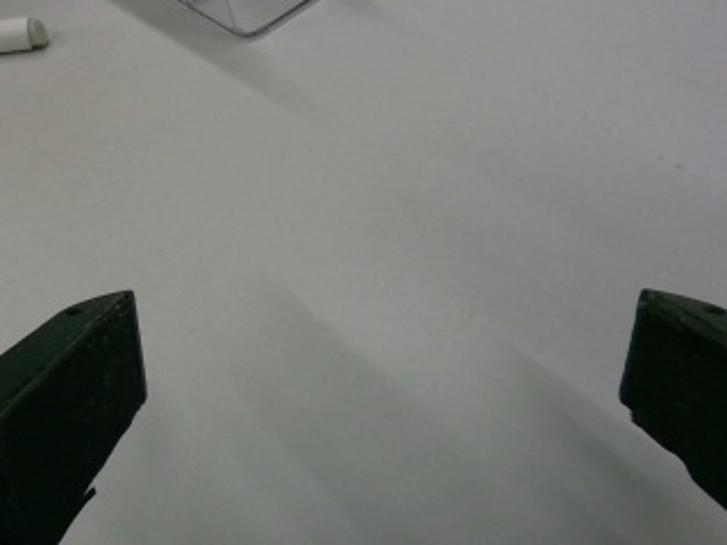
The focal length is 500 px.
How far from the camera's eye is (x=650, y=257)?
137 millimetres

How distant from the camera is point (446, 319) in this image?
131mm

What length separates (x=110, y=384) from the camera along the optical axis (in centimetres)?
7.7

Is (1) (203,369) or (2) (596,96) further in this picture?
(2) (596,96)

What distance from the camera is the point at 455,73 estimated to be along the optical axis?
181 mm

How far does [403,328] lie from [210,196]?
0.253 ft

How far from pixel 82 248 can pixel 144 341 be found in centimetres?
4.3

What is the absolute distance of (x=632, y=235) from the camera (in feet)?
0.462

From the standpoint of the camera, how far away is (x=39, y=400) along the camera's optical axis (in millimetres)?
60

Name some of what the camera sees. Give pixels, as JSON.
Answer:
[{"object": "clear holder", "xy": [246, 12]}]

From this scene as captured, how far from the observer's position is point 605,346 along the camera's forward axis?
0.125 m

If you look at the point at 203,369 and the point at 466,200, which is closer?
the point at 203,369

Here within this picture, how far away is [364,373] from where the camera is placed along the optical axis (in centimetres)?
12.5

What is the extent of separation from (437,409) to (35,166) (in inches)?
6.40

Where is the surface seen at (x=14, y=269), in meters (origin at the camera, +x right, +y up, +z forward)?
(-0.109, 0.001, 0.148)

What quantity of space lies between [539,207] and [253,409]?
0.099 metres

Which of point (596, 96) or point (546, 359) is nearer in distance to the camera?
point (546, 359)

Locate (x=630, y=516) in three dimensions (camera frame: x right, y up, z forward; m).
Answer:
(0.055, -0.051, 0.105)
